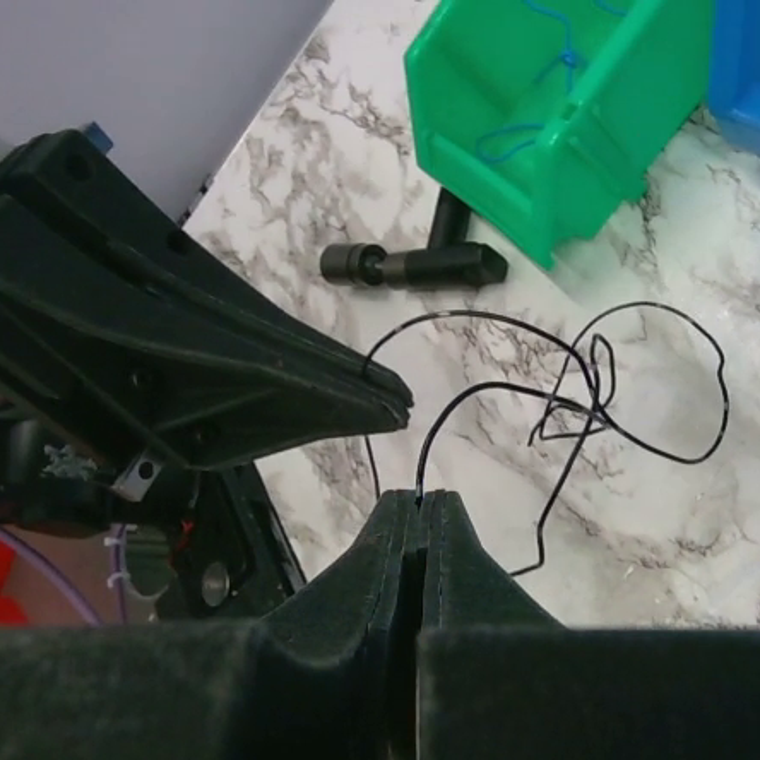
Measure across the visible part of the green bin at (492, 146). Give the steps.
Physical size ≈ 13.6 cm
Edges: (415, 134), (673, 134)
Apparent size = 673 − 415 = 258 px
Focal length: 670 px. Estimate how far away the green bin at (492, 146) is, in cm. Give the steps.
Depth = focal length × physical size ÷ apparent size = 670 × 13.6 ÷ 258 = 35.3 cm
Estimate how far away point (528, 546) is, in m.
0.336
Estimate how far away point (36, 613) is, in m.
0.620
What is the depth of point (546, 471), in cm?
33.8
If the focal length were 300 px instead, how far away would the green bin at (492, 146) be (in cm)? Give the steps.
Depth = focal length × physical size ÷ apparent size = 300 × 13.6 ÷ 258 = 15.8 cm
